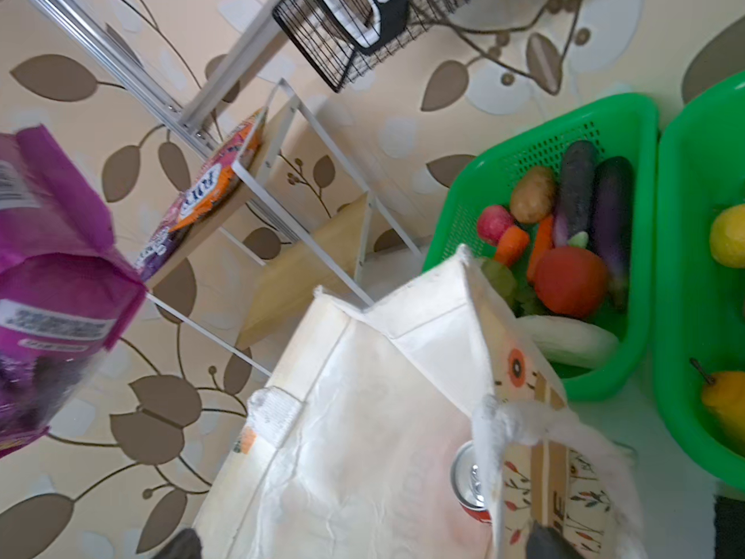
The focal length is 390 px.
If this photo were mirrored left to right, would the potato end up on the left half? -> yes
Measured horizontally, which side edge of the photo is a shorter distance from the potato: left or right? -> right
